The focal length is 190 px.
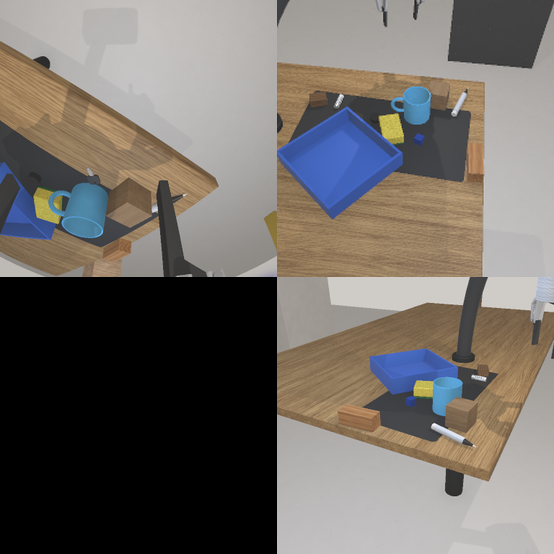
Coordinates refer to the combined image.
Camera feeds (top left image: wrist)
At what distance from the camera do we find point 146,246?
75.11 inches

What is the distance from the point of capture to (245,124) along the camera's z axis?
3.509 ft

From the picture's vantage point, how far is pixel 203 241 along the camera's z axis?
1888 mm

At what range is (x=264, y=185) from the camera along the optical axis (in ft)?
4.578

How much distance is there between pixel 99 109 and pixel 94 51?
71.1 centimetres

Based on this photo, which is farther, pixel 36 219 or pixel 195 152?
pixel 195 152

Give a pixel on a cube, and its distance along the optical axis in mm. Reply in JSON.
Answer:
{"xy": [129, 203], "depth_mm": 292}

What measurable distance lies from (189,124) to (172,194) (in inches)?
30.09

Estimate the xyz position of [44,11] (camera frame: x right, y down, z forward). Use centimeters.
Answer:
(-45.4, -64.0, 70.7)

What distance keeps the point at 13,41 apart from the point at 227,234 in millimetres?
2614

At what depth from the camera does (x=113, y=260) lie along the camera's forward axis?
48.5 centimetres

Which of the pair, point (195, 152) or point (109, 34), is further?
point (195, 152)

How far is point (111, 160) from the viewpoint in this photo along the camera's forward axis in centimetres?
31.8

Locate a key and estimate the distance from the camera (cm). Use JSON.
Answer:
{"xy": [93, 177], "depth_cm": 33.7}

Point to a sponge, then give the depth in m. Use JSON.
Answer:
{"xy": [43, 206], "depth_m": 0.344}

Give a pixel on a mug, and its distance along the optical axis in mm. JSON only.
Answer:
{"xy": [83, 206], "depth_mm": 300}

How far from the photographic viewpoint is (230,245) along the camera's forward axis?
203.8 centimetres

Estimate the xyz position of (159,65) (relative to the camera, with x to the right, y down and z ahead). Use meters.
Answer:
(0.110, -0.363, 0.889)

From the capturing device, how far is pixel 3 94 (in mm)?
246

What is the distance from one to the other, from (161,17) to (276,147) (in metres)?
1.202
